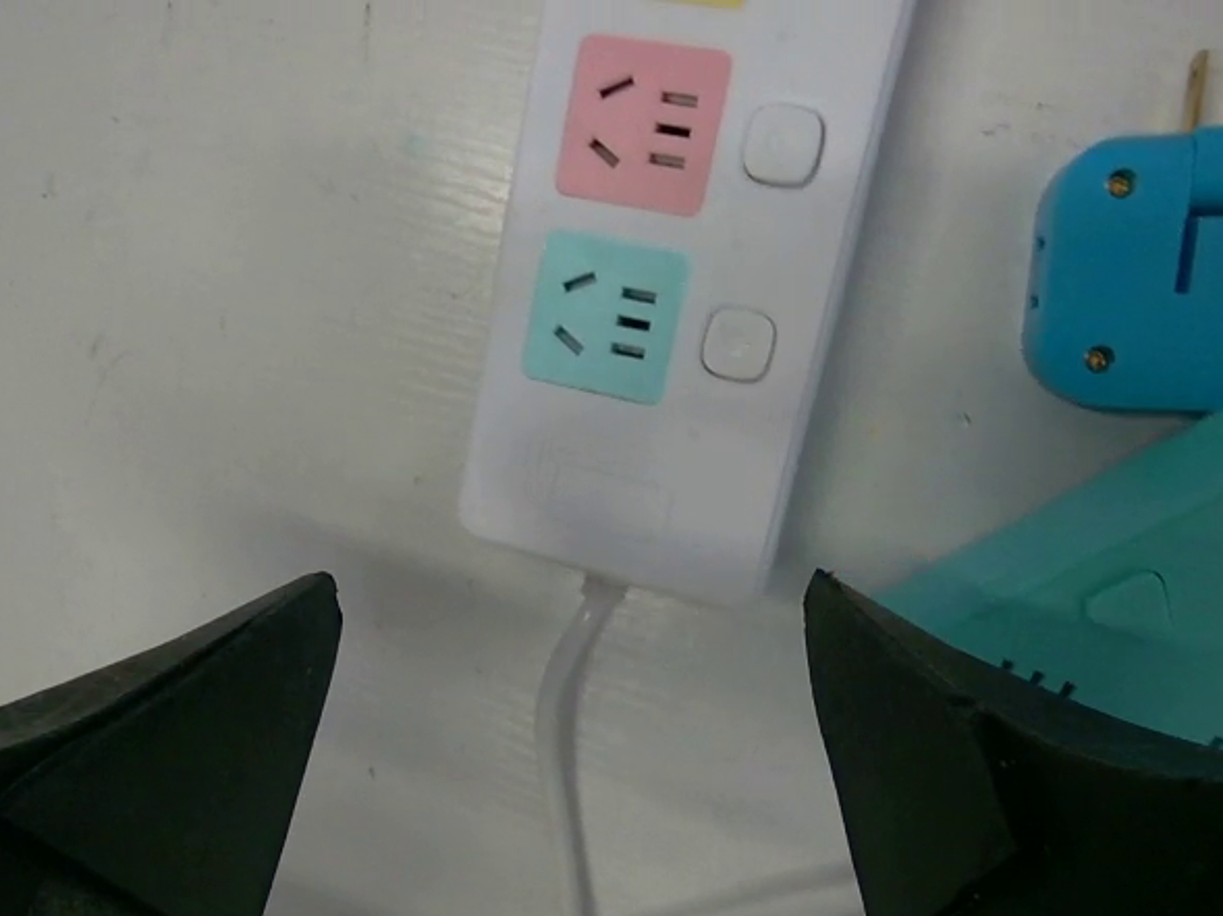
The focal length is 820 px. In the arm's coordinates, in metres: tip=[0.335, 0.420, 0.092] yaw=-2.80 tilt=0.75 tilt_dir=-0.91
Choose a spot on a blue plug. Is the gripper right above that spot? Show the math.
Blue plug: at (1134, 300)
Where the gripper would land: (631, 542)
Error right in the picture ≈ 0.104 m
Error up in the picture ≈ 0.056 m
Picture right, in the arm's axes = (cos(yaw), sin(yaw)) = (cos(-2.80), sin(-2.80)) = (-0.942, -0.335)
Picture up, in the arm's axes = (-sin(yaw), cos(yaw)) = (0.335, -0.942)
Move = error right × picture right + error up × picture up = 0.104 × (-0.942, -0.335) + 0.056 × (0.335, -0.942) = (-0.079, -0.088) m
New position = tip + move = (0.335, 0.420) + (-0.079, -0.088) = (0.256, 0.332) m
Length of the move = √((-0.079)² + (-0.088)²) = 0.118 m
Lined up (within 0.02 m)? 0.118 ≥ 0.02, so no
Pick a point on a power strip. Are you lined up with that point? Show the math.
Power strip: at (700, 144)
Where the gripper would land: (631, 542)
Error right in the picture ≈ 0.015 m
Error up in the picture ≈ 0.088 m
Picture right, in the arm's axes = (cos(yaw), sin(yaw)) = (cos(-2.80), sin(-2.80)) = (-0.942, -0.335)
Picture up, in the arm's axes = (-sin(yaw), cos(yaw)) = (0.335, -0.942)
Move = error right × picture right + error up × picture up = 0.015 × (-0.942, -0.335) + 0.088 × (0.335, -0.942) = (0.015, -0.088) m
New position = tip + move = (0.335, 0.420) + (0.015, -0.088) = (0.350, 0.332) m
Length of the move = √(0.015² + (-0.088)²) = 0.089 m
Lined up (within 0.02 m)? 0.089 ≥ 0.02, so no
